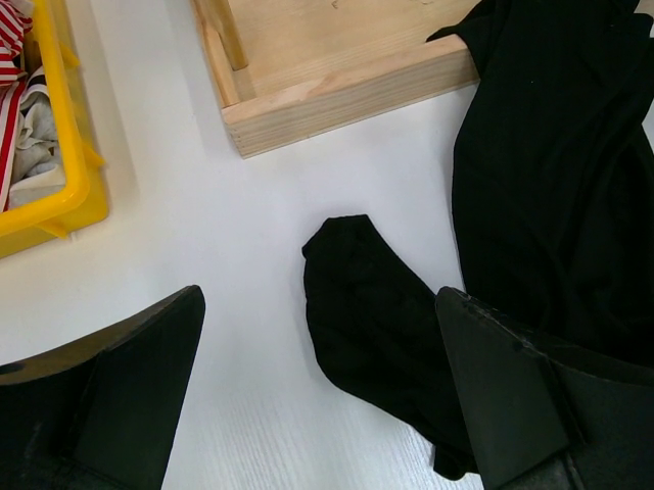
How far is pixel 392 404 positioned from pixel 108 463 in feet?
0.708

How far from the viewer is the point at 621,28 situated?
31.4cm

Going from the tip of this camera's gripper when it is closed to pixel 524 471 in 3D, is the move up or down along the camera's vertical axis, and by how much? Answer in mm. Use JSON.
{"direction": "down", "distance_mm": 30}

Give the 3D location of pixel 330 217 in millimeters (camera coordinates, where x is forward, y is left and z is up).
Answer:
(325, -2, 25)

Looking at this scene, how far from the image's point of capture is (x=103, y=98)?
1.286ft

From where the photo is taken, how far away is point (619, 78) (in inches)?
12.17

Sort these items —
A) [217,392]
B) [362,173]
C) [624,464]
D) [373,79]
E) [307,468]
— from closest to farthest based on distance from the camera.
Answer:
[624,464], [307,468], [217,392], [373,79], [362,173]

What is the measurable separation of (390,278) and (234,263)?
0.127 m

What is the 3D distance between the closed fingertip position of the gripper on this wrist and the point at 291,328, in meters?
0.166

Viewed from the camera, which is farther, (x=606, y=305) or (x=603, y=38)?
(x=603, y=38)

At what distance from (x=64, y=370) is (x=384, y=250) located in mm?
260

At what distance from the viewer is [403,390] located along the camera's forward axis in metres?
0.271

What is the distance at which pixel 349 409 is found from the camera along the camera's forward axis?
286 millimetres

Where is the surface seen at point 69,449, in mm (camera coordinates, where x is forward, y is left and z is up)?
(71, 47, -36)

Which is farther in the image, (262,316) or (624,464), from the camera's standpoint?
(262,316)

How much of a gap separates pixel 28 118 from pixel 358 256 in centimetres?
29.4

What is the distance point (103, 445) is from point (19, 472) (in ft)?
0.065

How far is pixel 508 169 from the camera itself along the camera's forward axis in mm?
317

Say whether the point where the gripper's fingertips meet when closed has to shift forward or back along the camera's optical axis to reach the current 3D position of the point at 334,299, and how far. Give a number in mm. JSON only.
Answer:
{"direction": "forward", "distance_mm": 152}

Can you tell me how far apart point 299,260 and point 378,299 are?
7.1 cm

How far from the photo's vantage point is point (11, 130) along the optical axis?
312mm

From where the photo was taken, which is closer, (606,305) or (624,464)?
(624,464)

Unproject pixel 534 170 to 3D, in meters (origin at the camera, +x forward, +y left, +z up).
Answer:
(0.316, -0.165, 0.062)

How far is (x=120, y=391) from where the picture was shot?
8.8 centimetres

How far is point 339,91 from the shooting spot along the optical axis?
1.054ft

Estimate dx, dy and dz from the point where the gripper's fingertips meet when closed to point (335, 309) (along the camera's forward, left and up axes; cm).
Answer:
(14.9, -0.7, -2.6)

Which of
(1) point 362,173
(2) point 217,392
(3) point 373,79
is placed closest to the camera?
(2) point 217,392
